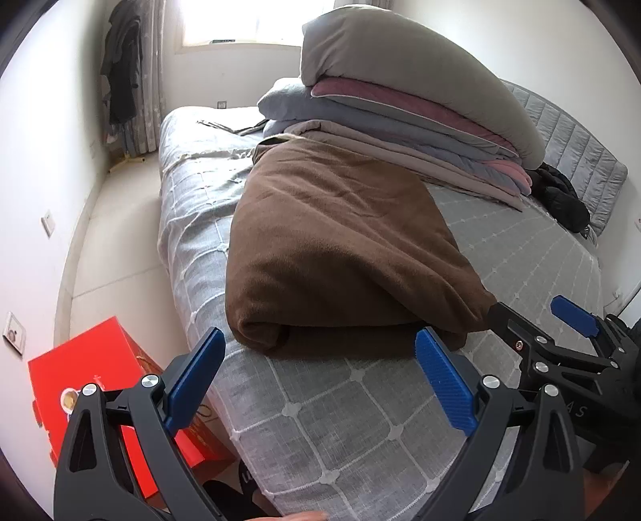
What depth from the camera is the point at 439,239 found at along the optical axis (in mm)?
271

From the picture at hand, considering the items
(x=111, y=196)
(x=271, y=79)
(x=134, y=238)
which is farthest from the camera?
(x=271, y=79)

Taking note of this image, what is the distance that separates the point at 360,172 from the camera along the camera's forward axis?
376 millimetres

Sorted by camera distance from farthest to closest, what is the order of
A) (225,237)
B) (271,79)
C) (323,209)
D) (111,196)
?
(271,79), (111,196), (225,237), (323,209)

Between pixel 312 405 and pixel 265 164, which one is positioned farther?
pixel 265 164

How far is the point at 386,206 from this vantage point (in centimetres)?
31.8

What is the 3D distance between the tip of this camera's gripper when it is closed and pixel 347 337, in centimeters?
14.0

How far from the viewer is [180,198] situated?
44.7cm

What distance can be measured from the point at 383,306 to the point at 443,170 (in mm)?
628

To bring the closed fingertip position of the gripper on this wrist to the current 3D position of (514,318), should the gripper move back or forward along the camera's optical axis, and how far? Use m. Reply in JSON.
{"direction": "back", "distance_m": 0.023}

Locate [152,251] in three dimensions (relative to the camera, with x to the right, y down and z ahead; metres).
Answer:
(-0.747, -0.043, 0.931)

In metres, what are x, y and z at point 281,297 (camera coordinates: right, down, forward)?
(-0.031, 0.030, 0.202)

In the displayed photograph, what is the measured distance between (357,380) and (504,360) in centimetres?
22.5

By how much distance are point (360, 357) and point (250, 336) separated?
0.393ft

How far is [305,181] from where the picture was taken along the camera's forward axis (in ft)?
1.116

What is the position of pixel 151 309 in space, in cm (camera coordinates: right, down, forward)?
(-60.7, 17.6, 73.6)

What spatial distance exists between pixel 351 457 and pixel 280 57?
3000 millimetres

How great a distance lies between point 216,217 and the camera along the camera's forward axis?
38.6 centimetres

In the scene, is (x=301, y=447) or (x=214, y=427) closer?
(x=301, y=447)

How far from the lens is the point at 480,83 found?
463mm

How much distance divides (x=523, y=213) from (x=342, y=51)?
2.806ft

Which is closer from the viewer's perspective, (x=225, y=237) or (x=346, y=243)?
(x=346, y=243)

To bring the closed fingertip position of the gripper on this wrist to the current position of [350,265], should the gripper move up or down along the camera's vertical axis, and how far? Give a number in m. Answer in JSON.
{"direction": "up", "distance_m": 0.031}

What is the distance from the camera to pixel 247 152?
662 millimetres

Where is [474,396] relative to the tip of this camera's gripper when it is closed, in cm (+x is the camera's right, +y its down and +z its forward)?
(4.9, 0.8, -7.3)

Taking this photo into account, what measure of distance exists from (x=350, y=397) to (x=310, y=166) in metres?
0.323

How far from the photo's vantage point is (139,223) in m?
1.057
